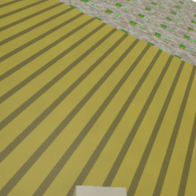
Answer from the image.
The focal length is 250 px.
[INFO] the surface at (87, 193) z distance from camera: 143 millimeters
[INFO] depth to the surface at (23, 3): 369 millimeters
[INFO] less depth (the surface at (8, 20) vs the surface at (34, 100)): the surface at (34, 100)
[INFO] the surface at (190, 166) depth value: 214 millimeters
[INFO] the surface at (62, 192) depth value: 174 millimeters
[INFO] viewer distance to the surface at (80, 148): 205 millimeters
